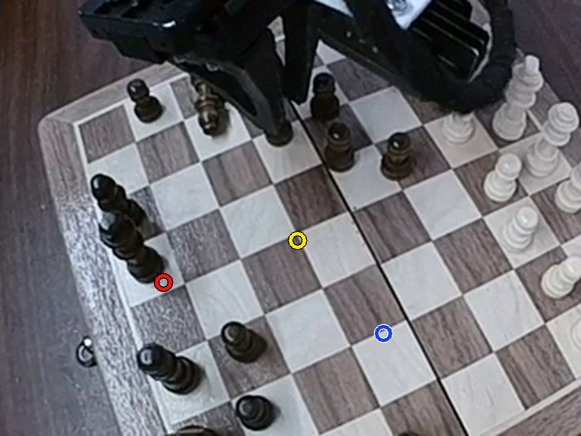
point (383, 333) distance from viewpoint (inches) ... 10
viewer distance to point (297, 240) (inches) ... 11
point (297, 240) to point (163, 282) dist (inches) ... 3
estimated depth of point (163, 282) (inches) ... 11
